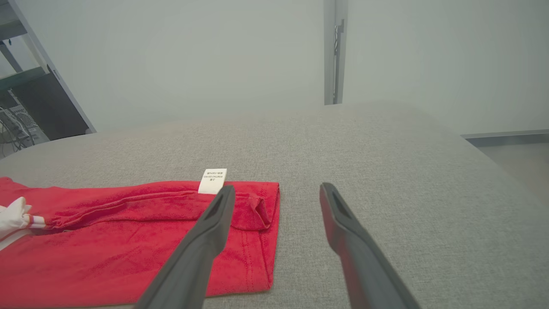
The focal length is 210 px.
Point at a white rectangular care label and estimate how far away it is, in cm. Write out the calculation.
Pixel: (212, 181)
Endpoints: (208, 193), (216, 169)
Size in pixels = √((216 - 208)² + (193 - 169)²) = 25 px
Actual size ≈ 2.9 cm
Depth = focal length × actual size / size in pixels = 210 × 2.9 / 25 = 24.4 cm
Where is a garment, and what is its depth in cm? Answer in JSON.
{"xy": [88, 263], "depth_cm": 20.5}
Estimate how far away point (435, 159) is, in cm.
27.8
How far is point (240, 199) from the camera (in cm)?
22.0
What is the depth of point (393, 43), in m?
0.653
